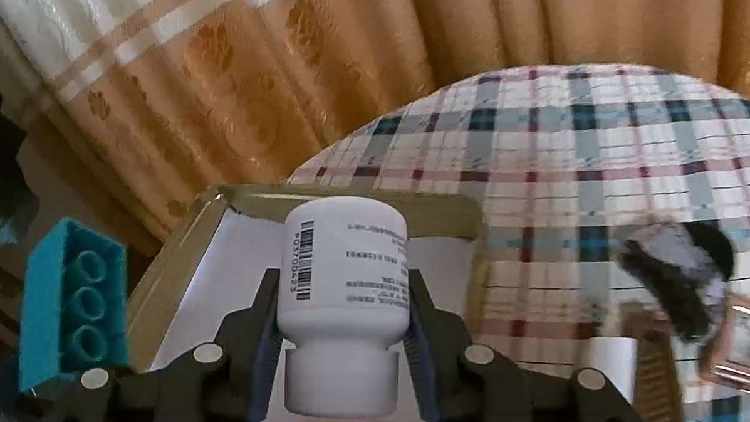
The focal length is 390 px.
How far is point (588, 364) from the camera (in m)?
0.121
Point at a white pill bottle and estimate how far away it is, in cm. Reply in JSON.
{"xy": [343, 273], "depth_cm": 9.1}
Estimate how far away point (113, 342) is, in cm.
11.7
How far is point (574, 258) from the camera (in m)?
0.187
